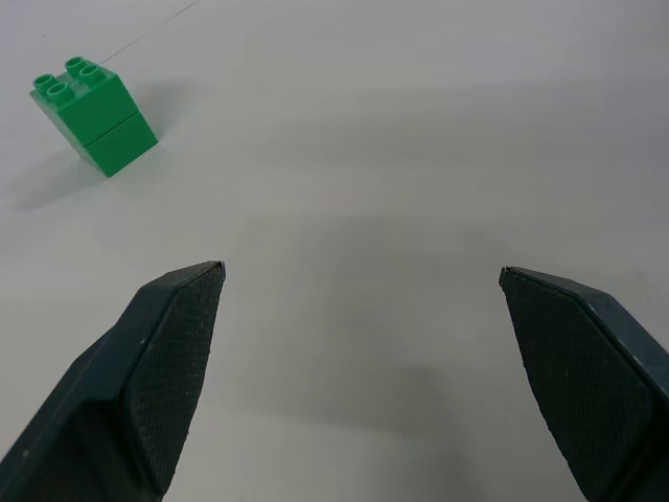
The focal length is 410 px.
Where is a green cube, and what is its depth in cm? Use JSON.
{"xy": [92, 114], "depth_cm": 20.1}
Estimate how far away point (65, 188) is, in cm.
21.9
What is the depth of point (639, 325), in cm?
6.6
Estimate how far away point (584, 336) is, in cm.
7.0
